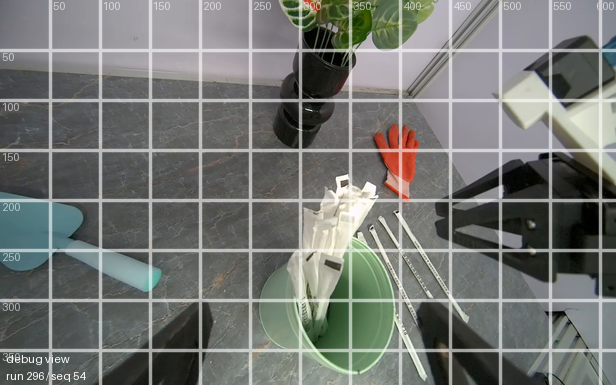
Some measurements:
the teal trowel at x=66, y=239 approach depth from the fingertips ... 14 centimeters
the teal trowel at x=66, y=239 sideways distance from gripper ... left 28 centimeters
